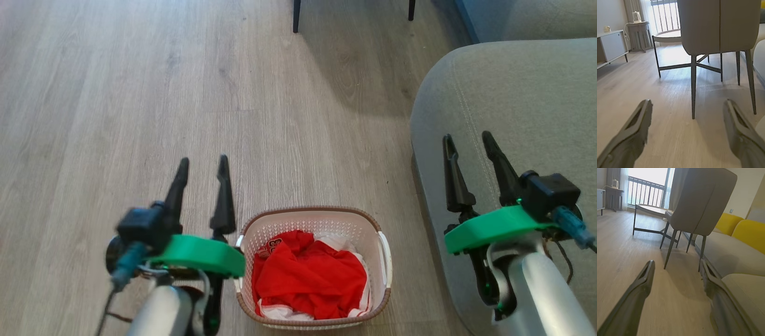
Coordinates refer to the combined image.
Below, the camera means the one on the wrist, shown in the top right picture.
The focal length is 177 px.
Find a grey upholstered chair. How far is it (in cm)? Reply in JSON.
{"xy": [717, 1], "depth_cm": 83.0}
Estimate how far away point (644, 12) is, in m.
3.830
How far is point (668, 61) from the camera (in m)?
2.608
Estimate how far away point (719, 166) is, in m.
0.766
